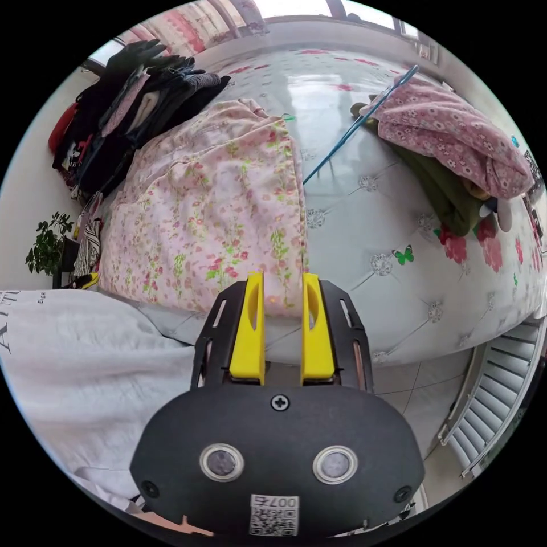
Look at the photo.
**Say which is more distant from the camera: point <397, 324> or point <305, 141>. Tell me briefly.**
Point <305, 141>, by depth.

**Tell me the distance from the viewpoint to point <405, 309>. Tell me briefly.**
Looks like 7.0 in.

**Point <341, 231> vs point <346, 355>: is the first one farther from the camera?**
yes

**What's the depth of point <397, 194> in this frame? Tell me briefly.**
Close to 7.6 in.

